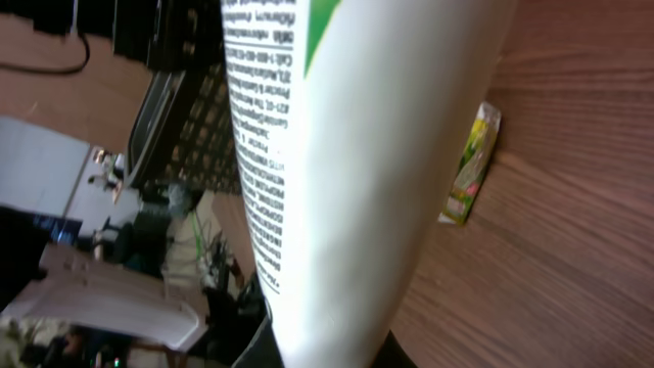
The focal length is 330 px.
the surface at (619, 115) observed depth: 293 mm
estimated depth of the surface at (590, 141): 304 mm
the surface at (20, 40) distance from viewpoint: 678 mm
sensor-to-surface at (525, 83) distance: 368 mm
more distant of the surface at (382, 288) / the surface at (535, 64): the surface at (535, 64)
